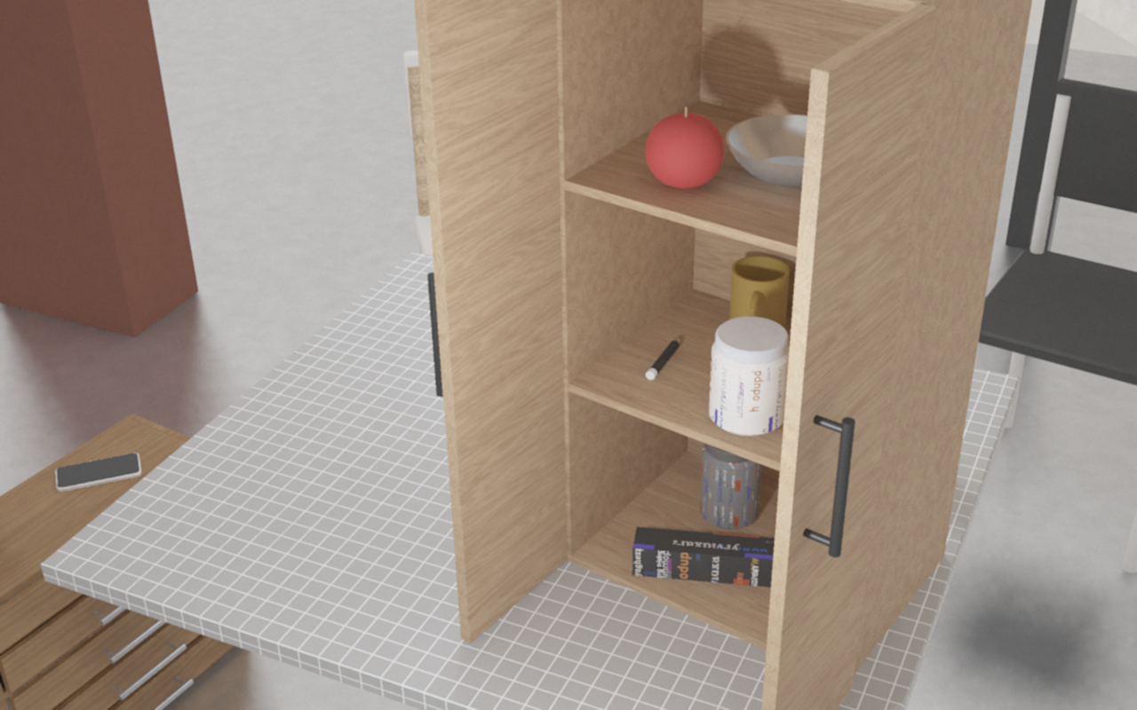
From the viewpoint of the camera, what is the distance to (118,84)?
348.8cm

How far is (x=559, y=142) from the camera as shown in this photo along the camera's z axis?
4.662ft

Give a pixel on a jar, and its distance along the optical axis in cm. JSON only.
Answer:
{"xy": [749, 375], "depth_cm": 143.0}

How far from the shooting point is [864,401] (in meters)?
1.269

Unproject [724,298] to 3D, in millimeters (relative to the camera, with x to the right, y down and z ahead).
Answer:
(190, -69, 1727)

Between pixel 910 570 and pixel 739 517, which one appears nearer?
pixel 910 570

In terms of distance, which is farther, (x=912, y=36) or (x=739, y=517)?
(x=739, y=517)

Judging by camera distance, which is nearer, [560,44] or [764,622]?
[560,44]

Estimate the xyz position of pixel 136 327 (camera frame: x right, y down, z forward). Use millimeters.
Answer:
(-1143, -74, 3741)

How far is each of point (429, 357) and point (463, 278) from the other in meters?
0.761

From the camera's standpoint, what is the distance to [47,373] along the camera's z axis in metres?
3.603

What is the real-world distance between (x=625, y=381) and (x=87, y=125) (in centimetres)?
231.2

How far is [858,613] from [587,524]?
0.381 m

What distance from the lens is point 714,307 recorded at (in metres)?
1.709

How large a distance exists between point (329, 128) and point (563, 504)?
3556mm

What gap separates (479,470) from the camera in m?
1.487

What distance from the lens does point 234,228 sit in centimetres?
429.9

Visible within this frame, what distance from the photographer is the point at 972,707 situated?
2.569 metres

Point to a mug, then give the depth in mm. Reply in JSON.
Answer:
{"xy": [759, 288], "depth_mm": 1596}
